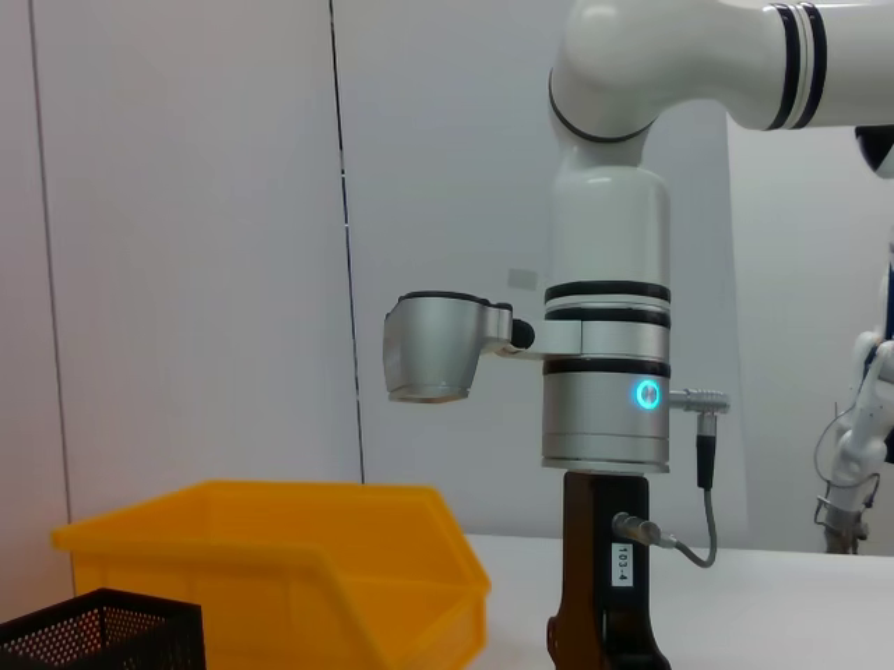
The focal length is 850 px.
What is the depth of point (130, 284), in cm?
64.1
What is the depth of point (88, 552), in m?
0.479
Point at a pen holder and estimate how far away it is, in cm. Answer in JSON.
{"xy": [98, 630], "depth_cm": 40.9}
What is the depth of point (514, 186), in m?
0.871
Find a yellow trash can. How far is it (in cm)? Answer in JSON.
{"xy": [281, 560], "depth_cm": 42.7}
